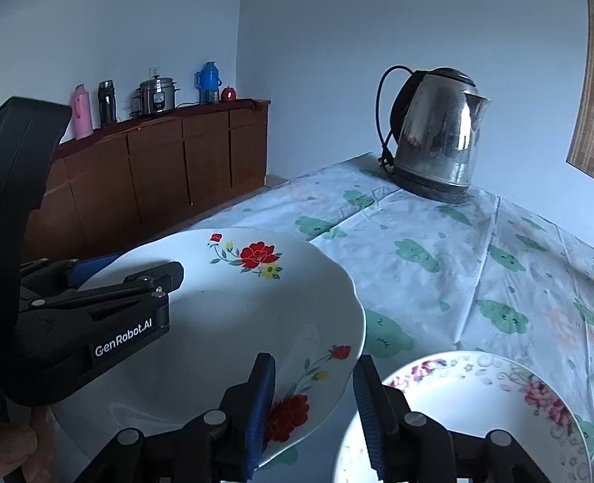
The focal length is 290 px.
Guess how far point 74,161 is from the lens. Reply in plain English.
Point 74,161 sits about 122 cm away.

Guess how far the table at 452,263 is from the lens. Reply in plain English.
It's 31 cm away.

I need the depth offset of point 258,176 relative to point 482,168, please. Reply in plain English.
Around 105 cm deeper.

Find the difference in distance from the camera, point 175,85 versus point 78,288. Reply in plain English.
Depth difference is 178 cm.

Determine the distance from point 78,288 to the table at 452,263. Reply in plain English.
Close to 36 cm.

